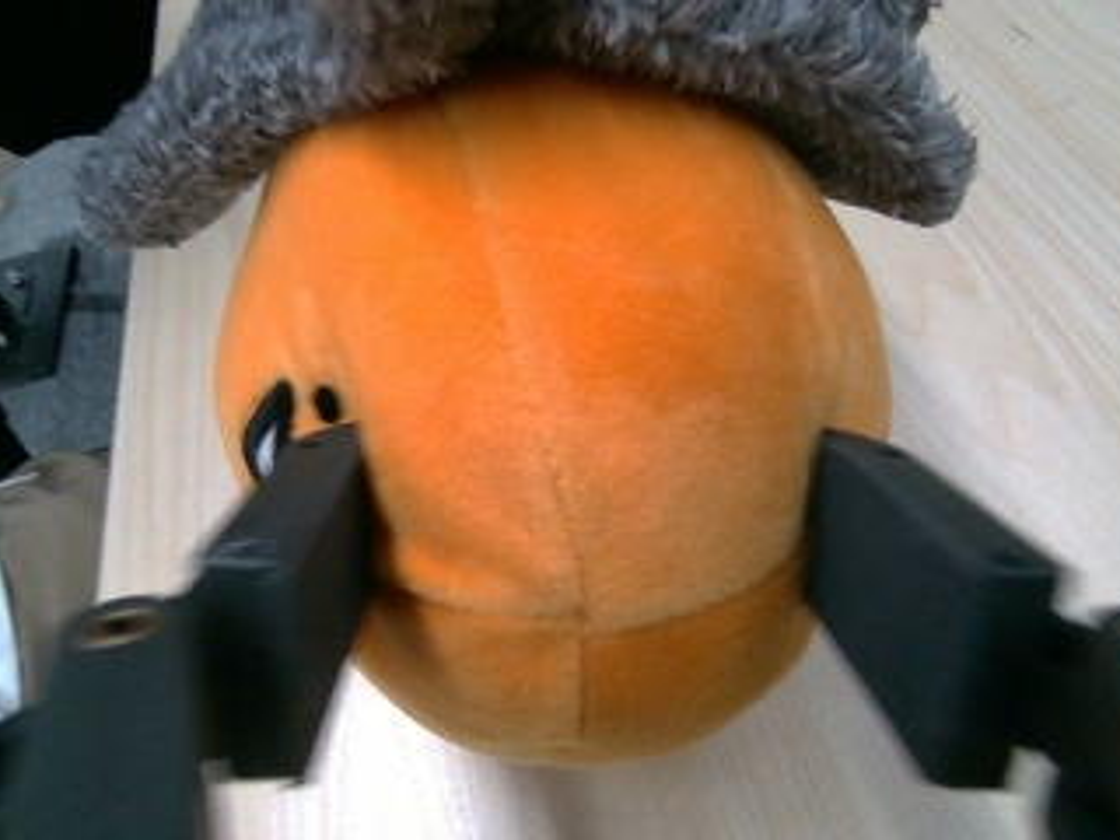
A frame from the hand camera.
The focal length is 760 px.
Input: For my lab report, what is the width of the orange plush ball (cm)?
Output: 7.6
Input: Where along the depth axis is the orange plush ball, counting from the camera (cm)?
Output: 7.9
